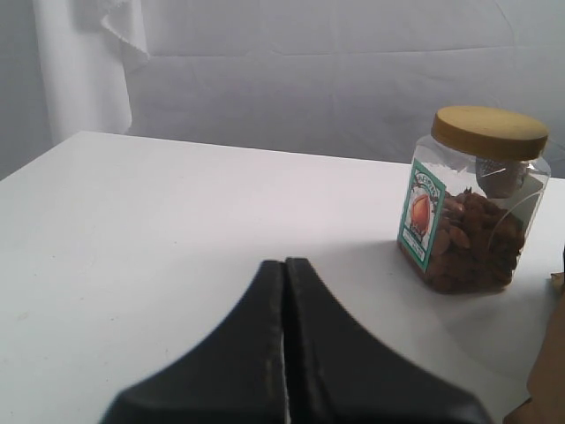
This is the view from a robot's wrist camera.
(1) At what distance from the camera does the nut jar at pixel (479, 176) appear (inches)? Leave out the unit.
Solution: 13
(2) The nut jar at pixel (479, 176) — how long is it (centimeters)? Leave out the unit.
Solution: 17
